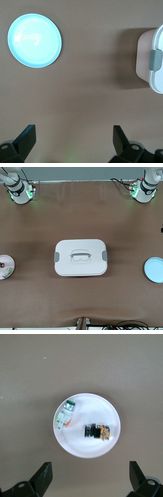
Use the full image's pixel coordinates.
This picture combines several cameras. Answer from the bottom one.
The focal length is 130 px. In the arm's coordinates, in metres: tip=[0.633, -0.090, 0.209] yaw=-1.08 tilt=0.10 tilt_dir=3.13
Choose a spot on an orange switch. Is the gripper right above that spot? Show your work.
Orange switch: pixel (97, 431)
Where the gripper would land: (98, 421)
Offset right in the picture ~ -0.001 m
Offset up in the picture ~ -0.022 m
Picture right, in the arm's axes = (cos(yaw), sin(yaw)) = (cos(-1.08), sin(-1.08)) = (0.471, -0.882)
Picture up, in the arm's axes = (-sin(yaw), cos(yaw)) = (0.882, 0.471)
Move = offset right * picture right + offset up * picture up = -0.001 * (0.471, -0.882) + (-0.022) * (0.882, 0.471) = (-0.020, -0.009) m
Goal = tip + move = (0.633, -0.090) + (-0.020, -0.009) = (0.613, -0.099) m
Distance to move = sqrt((-0.020)**2 + (-0.009)**2) = 0.022 m
Lined up (within 0.02 m)? 0.022 >= 0.02, so no
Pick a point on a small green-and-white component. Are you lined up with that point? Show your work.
Small green-and-white component: pixel (65, 415)
Where the gripper would land: (98, 421)
Offset right in the picture ~ -0.084 m
Offset up in the picture ~ 0.026 m
Picture right, in the arm's axes = (cos(yaw), sin(yaw)) = (cos(-1.08), sin(-1.08)) = (0.471, -0.882)
Picture up, in the arm's axes = (-sin(yaw), cos(yaw)) = (0.882, 0.471)
Move = offset right * picture right + offset up * picture up = -0.084 * (0.471, -0.882) + 0.026 * (0.882, 0.471) = (-0.017, 0.086) m
Goal = tip + move = (0.633, -0.090) + (-0.017, 0.086) = (0.616, -0.004) m
Distance to move = sqrt((-0.017)**2 + 0.086**2) = 0.088 m
Lined up (within 0.02 m)? 0.088 >= 0.02, so no
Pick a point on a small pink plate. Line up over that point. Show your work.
Small pink plate: pixel (88, 450)
Where the gripper would land: (98, 421)
Offset right in the picture ~ -0.030 m
Offset up in the picture ~ -0.090 m
Picture right, in the arm's axes = (cos(yaw), sin(yaw)) = (cos(-1.08), sin(-1.08)) = (0.471, -0.882)
Picture up, in the arm's axes = (-sin(yaw), cos(yaw)) = (0.882, 0.471)
Move = offset right * picture right + offset up * picture up = -0.030 * (0.471, -0.882) + (-0.090) * (0.882, 0.471) = (-0.094, -0.016) m
Goal = tip + move = (0.633, -0.090) + (-0.094, -0.016) = (0.539, -0.106) m
Distance to move = sqrt((-0.094)**2 + (-0.016)**2) = 0.095 m
Lined up before the move (within 0.02 m)? 0.095 >= 0.02, so no
